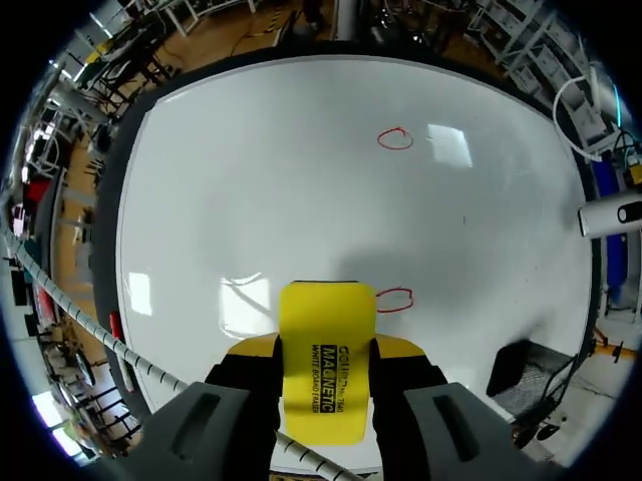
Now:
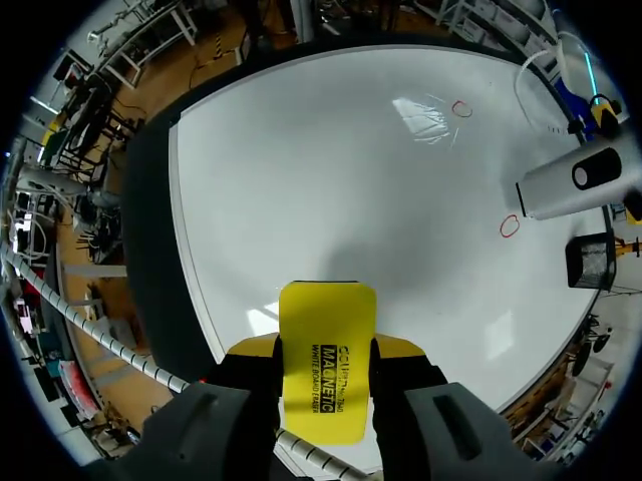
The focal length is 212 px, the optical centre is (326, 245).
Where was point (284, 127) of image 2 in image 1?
[199, 137]
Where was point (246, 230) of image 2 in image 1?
[149, 218]
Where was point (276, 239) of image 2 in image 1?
[160, 232]
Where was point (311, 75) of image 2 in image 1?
[248, 85]
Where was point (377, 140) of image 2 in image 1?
[257, 164]
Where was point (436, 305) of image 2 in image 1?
hidden
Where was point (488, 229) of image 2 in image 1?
hidden
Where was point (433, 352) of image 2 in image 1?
hidden
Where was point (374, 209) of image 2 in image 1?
[222, 232]
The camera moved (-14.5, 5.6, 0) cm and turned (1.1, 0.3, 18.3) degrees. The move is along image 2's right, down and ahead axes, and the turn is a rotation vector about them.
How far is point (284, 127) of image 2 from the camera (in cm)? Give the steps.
Match in image 1: (199, 137)
Lens distortion: too large to triangulate
Estimated depth: about 20.2 cm
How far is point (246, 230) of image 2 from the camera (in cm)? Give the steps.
Match in image 1: (149, 218)
Lens distortion: too large to triangulate
Estimated depth: about 19.4 cm
